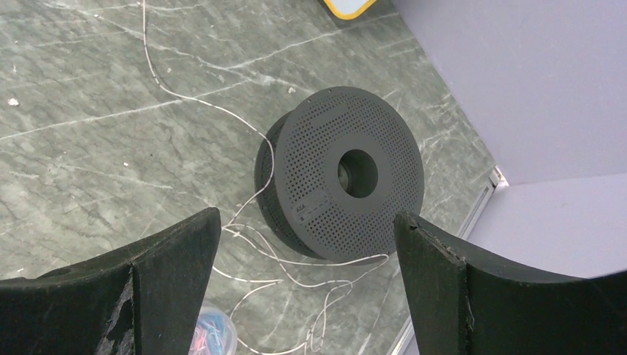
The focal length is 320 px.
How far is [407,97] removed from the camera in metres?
0.505

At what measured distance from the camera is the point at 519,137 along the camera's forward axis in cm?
54.3

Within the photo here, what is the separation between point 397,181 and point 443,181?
0.575 feet

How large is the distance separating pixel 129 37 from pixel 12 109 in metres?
0.120

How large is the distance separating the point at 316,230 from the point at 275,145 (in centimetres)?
9.5

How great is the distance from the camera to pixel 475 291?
72mm

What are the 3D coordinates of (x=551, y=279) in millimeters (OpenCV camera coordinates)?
(45, 20, 62)

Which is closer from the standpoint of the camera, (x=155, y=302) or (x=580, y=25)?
(x=155, y=302)

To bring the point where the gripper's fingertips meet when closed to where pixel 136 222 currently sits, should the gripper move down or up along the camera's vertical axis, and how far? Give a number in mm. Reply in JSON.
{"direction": "down", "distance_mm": 26}

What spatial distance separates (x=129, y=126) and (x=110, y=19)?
11.0cm

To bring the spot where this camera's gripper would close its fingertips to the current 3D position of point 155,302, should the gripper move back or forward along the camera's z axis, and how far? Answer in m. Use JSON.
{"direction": "back", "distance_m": 0.059}

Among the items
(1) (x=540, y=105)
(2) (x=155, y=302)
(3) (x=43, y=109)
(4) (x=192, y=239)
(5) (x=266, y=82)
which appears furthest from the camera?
(1) (x=540, y=105)

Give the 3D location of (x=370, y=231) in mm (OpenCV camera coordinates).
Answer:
(56, 61, 357)

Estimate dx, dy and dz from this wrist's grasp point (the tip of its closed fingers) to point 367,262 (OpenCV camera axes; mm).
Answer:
(58, 75, 201)

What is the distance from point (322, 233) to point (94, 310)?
0.267m

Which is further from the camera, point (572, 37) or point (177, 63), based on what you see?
point (572, 37)

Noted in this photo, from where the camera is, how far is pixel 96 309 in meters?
0.067

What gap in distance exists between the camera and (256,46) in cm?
39.1

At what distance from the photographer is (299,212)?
318 mm

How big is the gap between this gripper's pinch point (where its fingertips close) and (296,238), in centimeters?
18.7

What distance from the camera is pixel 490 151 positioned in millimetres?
595

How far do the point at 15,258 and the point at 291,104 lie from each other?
0.302m

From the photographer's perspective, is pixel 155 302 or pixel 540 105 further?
pixel 540 105

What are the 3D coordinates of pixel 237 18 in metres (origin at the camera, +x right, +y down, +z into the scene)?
(-0.098, -0.189, 0.383)

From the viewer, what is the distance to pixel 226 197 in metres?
0.351

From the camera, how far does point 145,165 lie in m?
0.316

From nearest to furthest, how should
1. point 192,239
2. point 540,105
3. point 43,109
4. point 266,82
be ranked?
point 192,239 < point 43,109 < point 266,82 < point 540,105
